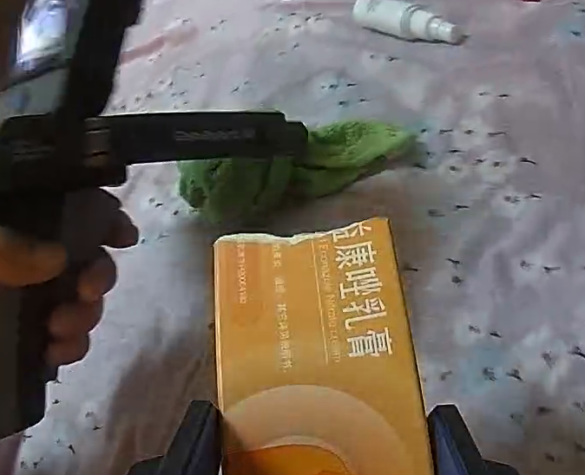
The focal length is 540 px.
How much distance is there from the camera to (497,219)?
0.835ft

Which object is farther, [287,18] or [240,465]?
[287,18]

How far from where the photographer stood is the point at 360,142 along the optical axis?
31.5cm

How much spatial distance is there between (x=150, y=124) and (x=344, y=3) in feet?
1.05

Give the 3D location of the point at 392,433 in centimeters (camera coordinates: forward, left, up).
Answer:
(10.6, -2.1, -4.1)

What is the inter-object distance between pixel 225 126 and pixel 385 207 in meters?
0.11

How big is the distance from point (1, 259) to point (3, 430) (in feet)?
0.25

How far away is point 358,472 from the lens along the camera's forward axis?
102mm

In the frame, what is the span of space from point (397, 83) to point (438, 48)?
46 millimetres

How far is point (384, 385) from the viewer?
11.2 centimetres

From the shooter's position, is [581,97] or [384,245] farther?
[581,97]

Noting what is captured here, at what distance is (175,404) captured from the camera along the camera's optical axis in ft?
0.86

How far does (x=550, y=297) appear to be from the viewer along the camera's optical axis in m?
0.22

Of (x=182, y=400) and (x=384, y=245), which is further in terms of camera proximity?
(x=182, y=400)

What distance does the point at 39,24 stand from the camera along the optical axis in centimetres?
20.5

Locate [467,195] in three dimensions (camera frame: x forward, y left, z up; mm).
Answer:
(272, -92, 23)

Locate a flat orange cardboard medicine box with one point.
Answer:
[330,425]

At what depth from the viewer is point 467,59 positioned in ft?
1.12
